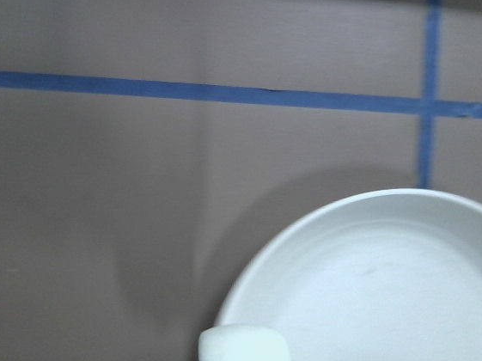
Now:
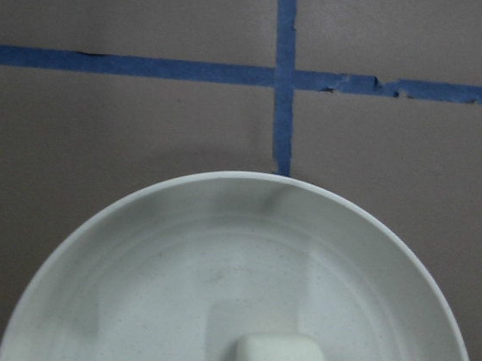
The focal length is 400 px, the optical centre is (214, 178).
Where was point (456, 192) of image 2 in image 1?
out of view
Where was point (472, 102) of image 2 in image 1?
out of view
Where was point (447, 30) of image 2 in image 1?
out of view
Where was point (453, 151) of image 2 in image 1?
out of view
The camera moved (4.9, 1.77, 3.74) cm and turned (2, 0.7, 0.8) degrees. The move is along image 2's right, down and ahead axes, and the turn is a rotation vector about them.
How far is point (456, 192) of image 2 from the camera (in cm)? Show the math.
In image 1: out of view, so can't triangulate
Depth by eye ≈ 20.4 cm
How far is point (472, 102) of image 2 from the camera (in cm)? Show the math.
In image 1: out of view, so can't triangulate
Depth by eye ≈ 20.8 cm
